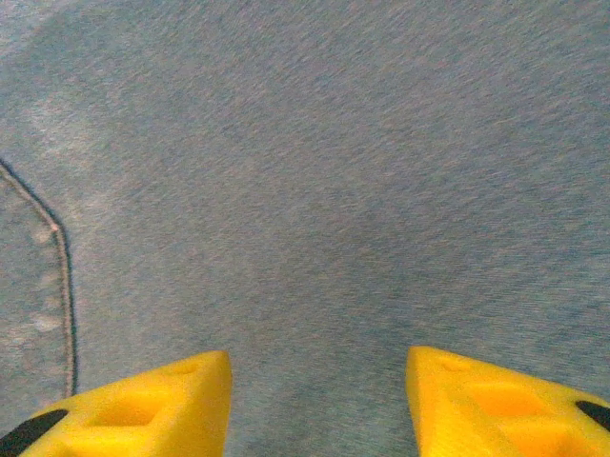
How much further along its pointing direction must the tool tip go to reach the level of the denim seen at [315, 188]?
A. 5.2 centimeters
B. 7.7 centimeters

A

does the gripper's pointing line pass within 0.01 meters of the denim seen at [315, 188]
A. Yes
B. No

B

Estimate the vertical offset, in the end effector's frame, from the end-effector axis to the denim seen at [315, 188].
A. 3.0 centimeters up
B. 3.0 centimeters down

A

